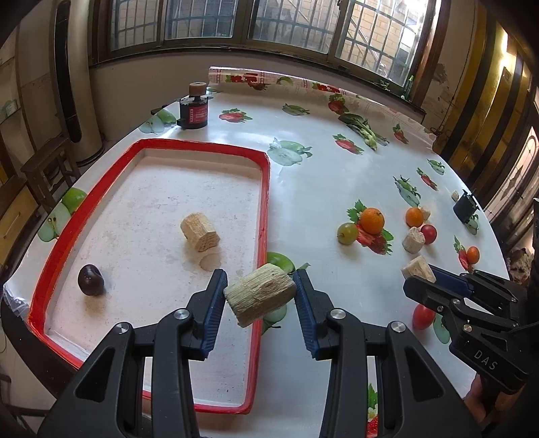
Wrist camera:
If this photo were rotated 90 degrees clockwise, would the cork lid be above or below the red tomato at pixel (423, 317)?
Answer: Above.
Viewed in portrait after a clockwise quarter-turn, does the dark plum lie toward the bottom or top?
Answer: Top.
If a photographer sorted just the cork lid and the red tomato at pixel (423, 317) into near and far layers, would the red tomato at pixel (423, 317) go in the background or the foreground?
Answer: The foreground.
Which side of the image, left or right, is nearer to the dark plum?
Answer: Left.
Does the red tomato at pixel (423, 317) come before or after the image centre in a right-to-left scan?
Answer: Before.
